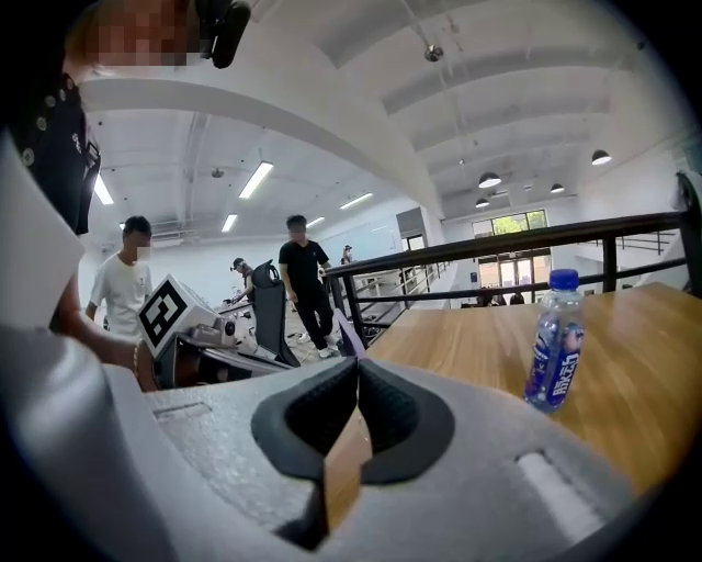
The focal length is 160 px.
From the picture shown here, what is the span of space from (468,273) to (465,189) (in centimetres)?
351.6

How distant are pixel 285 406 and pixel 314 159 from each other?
4.59 meters

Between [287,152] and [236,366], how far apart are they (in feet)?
13.92

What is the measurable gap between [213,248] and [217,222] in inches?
38.29

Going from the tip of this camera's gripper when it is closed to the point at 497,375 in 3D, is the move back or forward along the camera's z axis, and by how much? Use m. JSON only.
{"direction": "forward", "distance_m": 0.136}

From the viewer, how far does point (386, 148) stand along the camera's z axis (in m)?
2.15

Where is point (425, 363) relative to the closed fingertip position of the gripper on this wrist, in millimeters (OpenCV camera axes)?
(179, 155, 255)

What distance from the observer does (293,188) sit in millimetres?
4464

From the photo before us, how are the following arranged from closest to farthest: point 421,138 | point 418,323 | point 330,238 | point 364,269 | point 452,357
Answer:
point 452,357 < point 418,323 < point 364,269 < point 421,138 < point 330,238

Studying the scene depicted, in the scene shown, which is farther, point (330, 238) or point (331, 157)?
point (330, 238)

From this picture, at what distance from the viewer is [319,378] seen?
0.08 metres

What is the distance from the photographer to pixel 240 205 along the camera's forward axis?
4.46 meters

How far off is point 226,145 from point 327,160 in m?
2.31

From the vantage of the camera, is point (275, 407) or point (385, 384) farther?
point (385, 384)

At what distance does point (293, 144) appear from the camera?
2.79m

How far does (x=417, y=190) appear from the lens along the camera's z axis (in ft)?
10.53

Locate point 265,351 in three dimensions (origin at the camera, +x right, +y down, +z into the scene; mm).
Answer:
(-642, 533, 1068)

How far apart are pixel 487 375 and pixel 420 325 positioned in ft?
1.05

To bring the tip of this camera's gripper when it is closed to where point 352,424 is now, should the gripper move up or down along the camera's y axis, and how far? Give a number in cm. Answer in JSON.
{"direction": "down", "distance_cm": 20.6}

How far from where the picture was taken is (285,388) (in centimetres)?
6.7

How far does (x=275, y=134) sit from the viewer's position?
239.1 cm

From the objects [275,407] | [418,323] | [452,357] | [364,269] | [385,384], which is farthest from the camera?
[364,269]

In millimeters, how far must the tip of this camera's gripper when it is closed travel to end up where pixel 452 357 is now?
377

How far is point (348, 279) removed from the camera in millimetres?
1128

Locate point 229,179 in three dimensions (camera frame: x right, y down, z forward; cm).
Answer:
(-305.8, -243.0, 316.1)

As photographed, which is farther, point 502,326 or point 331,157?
point 331,157

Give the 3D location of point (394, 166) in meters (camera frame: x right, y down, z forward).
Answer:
(0.632, -1.778, 2.311)
